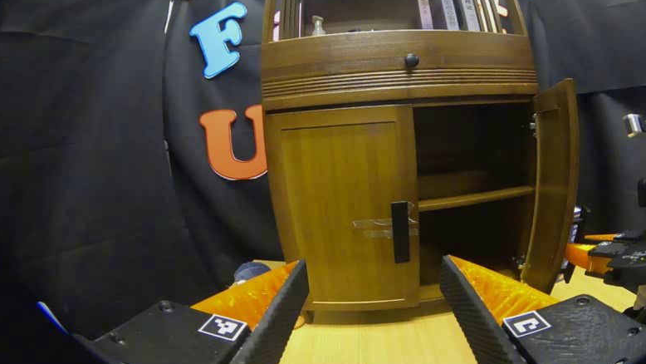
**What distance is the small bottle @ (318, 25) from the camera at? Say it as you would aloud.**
sixty-seven centimetres

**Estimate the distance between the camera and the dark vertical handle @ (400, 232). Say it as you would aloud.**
forty-five centimetres

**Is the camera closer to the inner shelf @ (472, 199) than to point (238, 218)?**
yep

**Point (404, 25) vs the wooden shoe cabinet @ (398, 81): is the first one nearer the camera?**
nope

